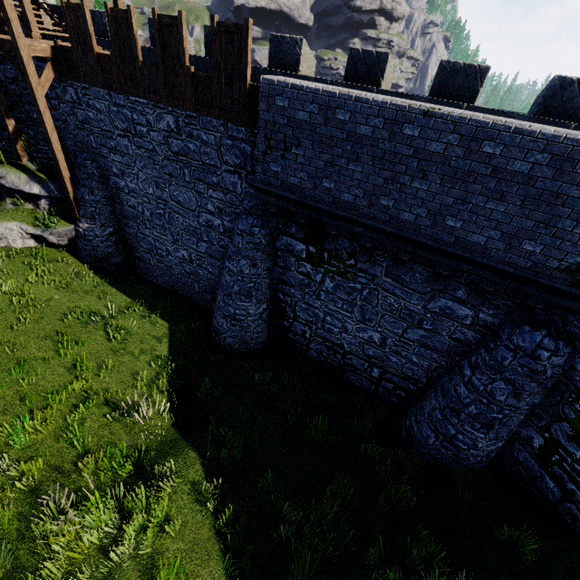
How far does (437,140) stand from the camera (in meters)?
5.77

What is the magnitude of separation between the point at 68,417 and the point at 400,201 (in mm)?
9980

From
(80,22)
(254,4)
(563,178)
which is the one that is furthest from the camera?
(254,4)

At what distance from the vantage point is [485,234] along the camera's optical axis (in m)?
6.14

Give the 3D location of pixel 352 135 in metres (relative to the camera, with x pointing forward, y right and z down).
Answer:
(6.48, 1.39, -3.45)

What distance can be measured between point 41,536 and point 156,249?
10259 mm

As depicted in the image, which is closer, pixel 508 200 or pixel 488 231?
pixel 508 200

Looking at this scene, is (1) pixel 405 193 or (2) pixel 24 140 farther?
(2) pixel 24 140

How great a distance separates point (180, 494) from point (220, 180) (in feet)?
28.5

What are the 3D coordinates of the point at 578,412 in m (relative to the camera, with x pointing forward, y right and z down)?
(6.50, 6.47, 2.75)

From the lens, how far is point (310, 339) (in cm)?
1120

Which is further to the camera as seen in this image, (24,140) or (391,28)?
(391,28)

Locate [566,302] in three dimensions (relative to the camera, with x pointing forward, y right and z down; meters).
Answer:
(6.11, 5.84, 0.26)

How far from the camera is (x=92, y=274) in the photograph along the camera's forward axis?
1325cm

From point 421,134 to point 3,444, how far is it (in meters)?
11.7

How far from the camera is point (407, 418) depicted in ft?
31.0

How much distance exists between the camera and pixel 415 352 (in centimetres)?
909

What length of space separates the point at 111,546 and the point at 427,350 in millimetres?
8773

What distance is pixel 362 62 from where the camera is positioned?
925 cm

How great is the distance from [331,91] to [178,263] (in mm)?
9461

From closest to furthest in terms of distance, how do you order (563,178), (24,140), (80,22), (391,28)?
1. (563,178)
2. (80,22)
3. (24,140)
4. (391,28)

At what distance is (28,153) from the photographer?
42.1 ft

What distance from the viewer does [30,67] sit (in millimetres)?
9672
